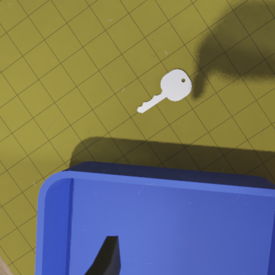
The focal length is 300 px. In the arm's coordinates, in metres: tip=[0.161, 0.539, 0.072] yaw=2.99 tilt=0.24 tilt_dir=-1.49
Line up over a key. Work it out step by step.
Key: at (170, 89)
Spot straight below the gripper: (206, 186)
Offset right in the image ≈ -0.029 m
Offset up in the image ≈ 0.084 m
Image right, in the arm's axes = (cos(yaw), sin(yaw)) = (cos(2.99), sin(2.99)) = (-0.989, 0.151)
Image up, in the arm's axes = (-sin(yaw), cos(yaw)) = (-0.151, -0.989)
Move = offset right * image right + offset up * image up = -0.029 * (-0.989, 0.151) + 0.084 * (-0.151, -0.989) = (0.016, -0.087) m
New position = tip + move = (0.161, 0.539) + (0.016, -0.087) = (0.177, 0.452) m
Length of the move = sqrt(0.016^2 + (-0.087)^2) = 0.088 m
Lined up before the move (within 0.02 m)? 0.088 >= 0.02, so no
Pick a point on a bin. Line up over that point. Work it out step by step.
Bin: at (168, 230)
Spot straight below the gripper: (206, 186)
Offset right in the image ≈ -0.036 m
Offset up in the image ≈ -0.056 m
Image right, in the arm's axes = (cos(yaw), sin(yaw)) = (cos(2.99), sin(2.99)) = (-0.989, 0.151)
Image up, in the arm's axes = (-sin(yaw), cos(yaw)) = (-0.151, -0.989)
Move = offset right * image right + offset up * image up = -0.036 * (-0.989, 0.151) + (-0.056) * (-0.151, -0.989) = (0.044, 0.050) m
New position = tip + move = (0.161, 0.539) + (0.044, 0.050) = (0.205, 0.589) m
Length of the move = sqrt(0.044^2 + 0.050^2) = 0.067 m
Lined up before the move (within 0.02 m)? 0.067 >= 0.02, so no
